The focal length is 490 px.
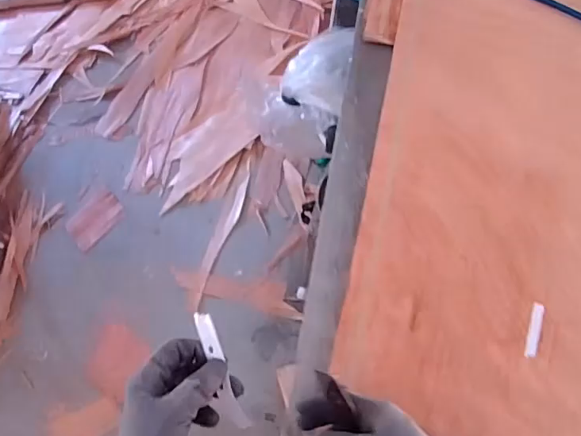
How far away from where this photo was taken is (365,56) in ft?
2.131

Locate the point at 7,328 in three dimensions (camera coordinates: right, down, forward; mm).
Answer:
(-895, 308, 1332)

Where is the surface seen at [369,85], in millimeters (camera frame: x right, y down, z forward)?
(102, -177, 628)

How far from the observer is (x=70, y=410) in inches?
47.99

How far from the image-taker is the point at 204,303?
134.3cm

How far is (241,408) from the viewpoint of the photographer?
1.205m

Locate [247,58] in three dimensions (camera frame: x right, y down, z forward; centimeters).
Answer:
(-15.1, -56.5, 166.2)

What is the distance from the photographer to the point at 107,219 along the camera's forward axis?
1441 millimetres

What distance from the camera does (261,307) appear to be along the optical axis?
1313 mm

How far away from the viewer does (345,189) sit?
0.565m

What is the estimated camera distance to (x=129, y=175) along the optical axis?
1.509 metres

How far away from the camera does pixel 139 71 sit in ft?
5.428
